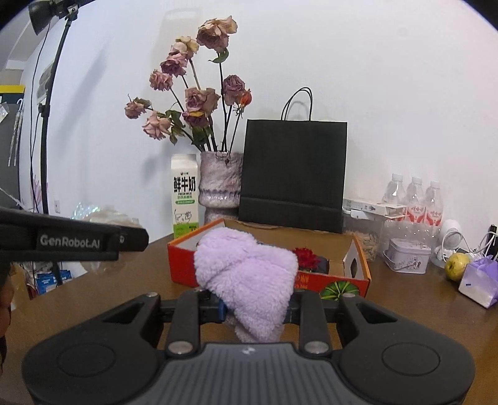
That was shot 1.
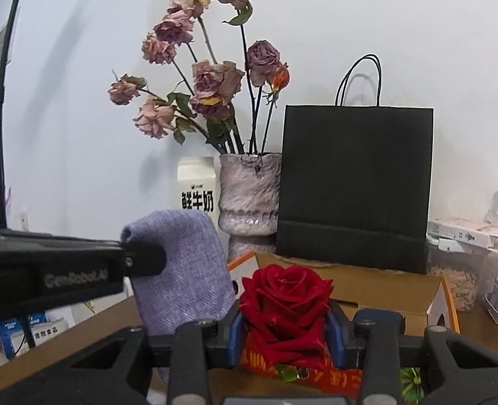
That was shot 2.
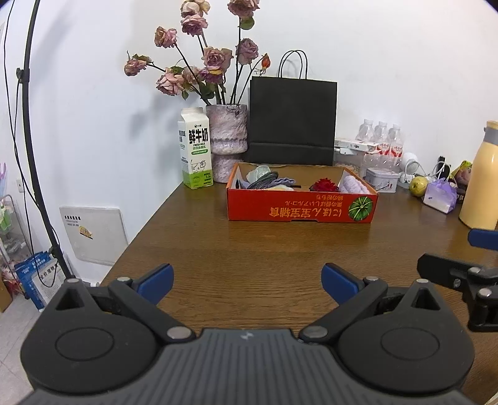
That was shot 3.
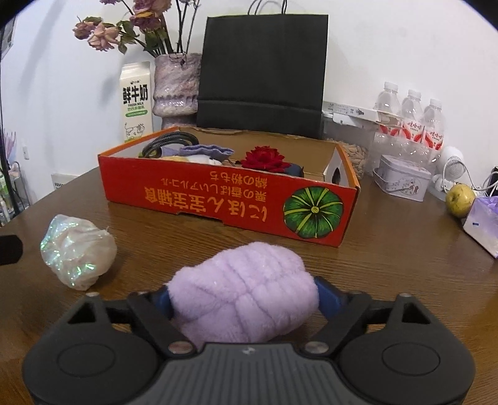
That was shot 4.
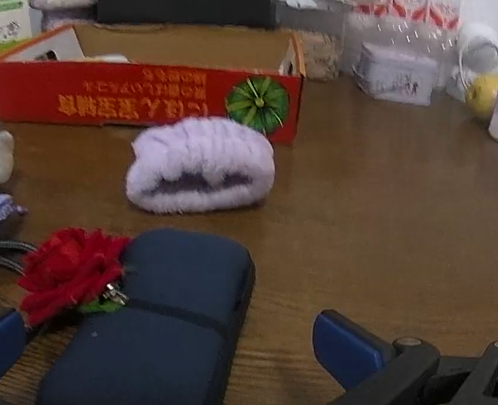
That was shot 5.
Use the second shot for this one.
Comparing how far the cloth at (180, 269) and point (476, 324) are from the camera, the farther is point (476, 324).
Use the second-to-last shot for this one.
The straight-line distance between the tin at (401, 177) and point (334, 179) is 0.17m.
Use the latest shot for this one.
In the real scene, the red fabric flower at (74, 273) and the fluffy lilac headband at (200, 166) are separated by 0.12m, point to point.
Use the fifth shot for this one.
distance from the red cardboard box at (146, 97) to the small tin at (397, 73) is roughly 0.36m
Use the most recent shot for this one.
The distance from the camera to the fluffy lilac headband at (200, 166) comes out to 0.28m.
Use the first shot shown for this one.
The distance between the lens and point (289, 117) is 0.60m.
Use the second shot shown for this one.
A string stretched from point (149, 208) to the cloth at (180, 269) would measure 0.68m.
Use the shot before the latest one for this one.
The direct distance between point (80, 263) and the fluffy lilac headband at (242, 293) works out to 0.13m.
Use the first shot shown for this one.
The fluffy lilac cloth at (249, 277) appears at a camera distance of 0.10m.
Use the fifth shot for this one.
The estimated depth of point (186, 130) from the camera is 0.30m.
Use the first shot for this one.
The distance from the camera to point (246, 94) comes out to 0.42m.
